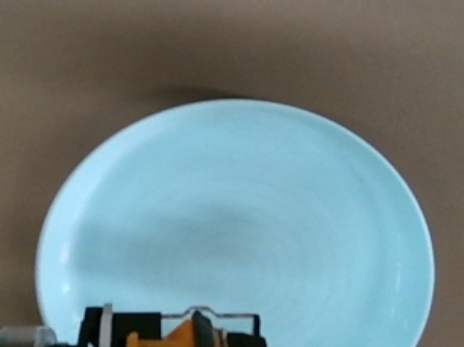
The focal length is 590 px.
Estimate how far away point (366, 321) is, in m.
0.284
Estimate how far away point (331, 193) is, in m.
0.268
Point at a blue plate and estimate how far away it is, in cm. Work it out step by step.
Location: (225, 203)
Opposite edges: (62, 186), (429, 303)
Apparent size = √((429 − 62)² + (303 − 186)²) = 385 px
Real size ≈ 17.3 cm
Depth = focal length × real size ÷ apparent size = 590 × 17.3 ÷ 385 = 26.5 cm
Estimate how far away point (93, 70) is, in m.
0.257
